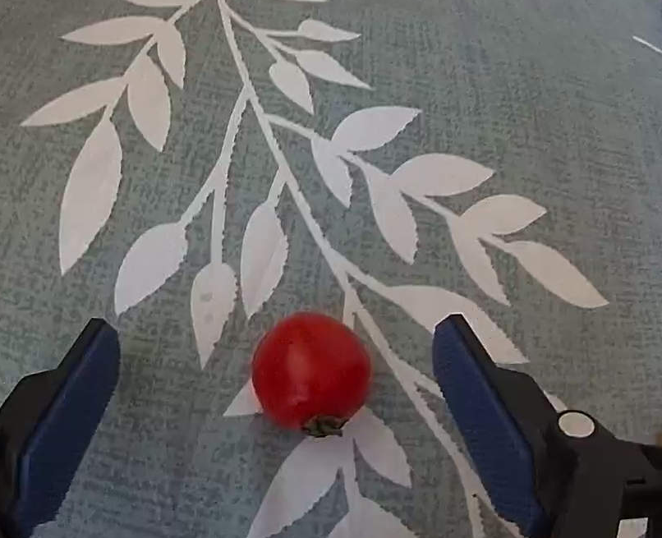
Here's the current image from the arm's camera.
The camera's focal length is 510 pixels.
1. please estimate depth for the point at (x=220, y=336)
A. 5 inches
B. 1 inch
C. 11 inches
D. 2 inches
A.
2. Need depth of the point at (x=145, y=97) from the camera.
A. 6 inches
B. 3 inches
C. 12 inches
A.
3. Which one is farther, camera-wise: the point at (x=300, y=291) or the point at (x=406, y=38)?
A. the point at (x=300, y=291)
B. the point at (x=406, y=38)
B.
